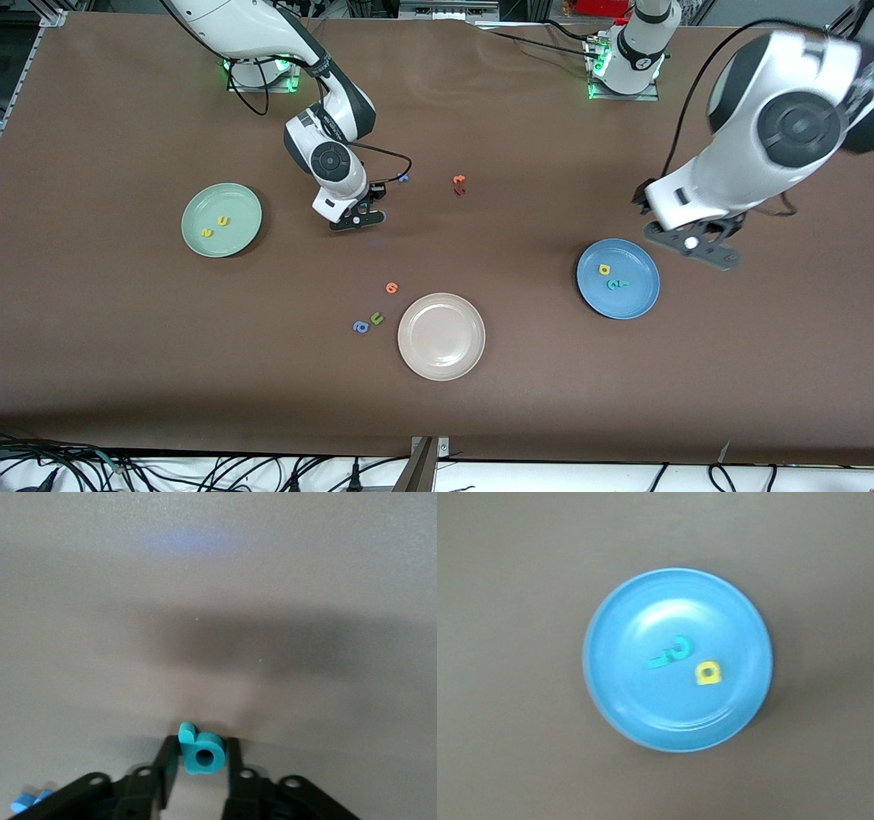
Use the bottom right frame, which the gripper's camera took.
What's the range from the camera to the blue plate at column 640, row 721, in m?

0.502 m

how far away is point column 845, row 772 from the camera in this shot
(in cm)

49.1 cm

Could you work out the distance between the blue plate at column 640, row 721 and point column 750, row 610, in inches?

6.8 in

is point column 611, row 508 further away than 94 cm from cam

no

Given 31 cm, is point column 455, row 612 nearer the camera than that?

no

